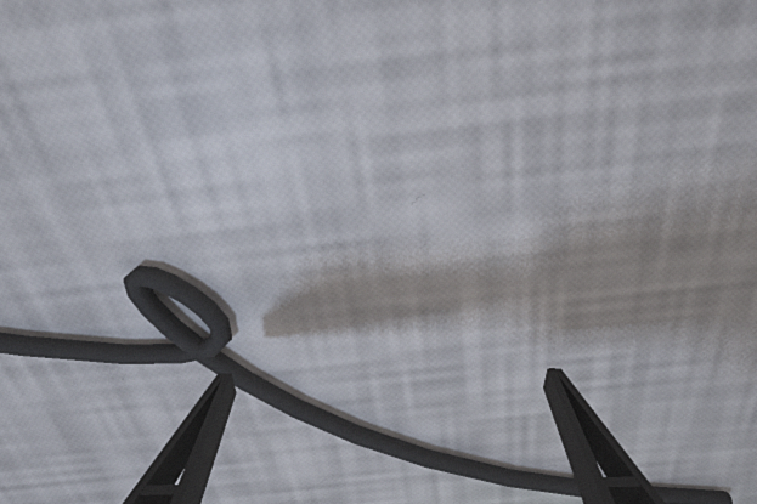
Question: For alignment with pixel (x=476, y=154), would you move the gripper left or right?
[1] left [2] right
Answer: 2

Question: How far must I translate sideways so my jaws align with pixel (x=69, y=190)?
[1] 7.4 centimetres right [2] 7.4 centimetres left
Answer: 2

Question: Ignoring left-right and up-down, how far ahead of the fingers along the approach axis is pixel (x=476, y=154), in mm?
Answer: 21 millimetres

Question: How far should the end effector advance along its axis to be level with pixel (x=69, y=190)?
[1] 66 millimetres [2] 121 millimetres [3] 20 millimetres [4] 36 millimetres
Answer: 3

